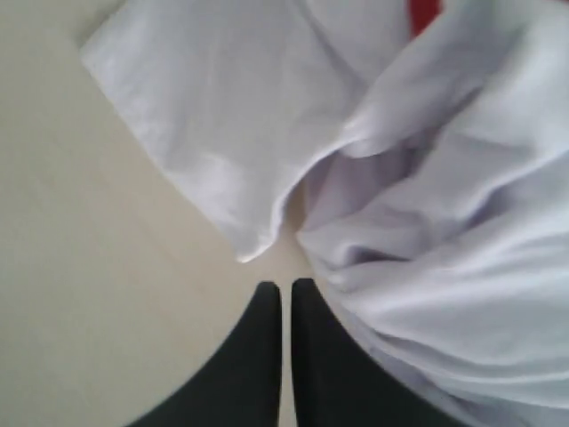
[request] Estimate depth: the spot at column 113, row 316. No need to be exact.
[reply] 0.28 metres
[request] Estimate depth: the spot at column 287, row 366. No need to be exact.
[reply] 0.10 metres
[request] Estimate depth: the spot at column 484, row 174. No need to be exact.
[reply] 0.14 metres
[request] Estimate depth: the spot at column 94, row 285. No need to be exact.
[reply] 0.29 metres
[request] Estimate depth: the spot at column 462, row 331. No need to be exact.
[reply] 0.16 metres
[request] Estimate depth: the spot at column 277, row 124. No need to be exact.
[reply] 0.23 metres
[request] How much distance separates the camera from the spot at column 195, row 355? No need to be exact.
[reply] 0.26 metres
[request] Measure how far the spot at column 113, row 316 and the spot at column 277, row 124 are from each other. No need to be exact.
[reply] 0.17 metres
